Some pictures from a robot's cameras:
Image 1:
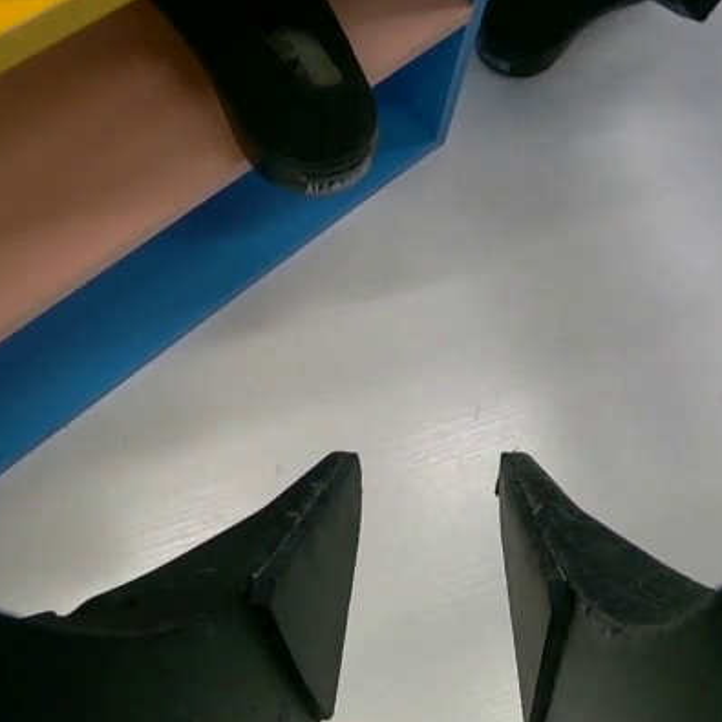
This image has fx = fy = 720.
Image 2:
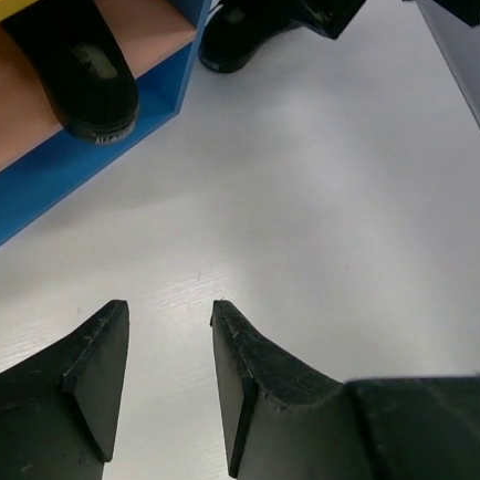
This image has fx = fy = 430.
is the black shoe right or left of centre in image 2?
left
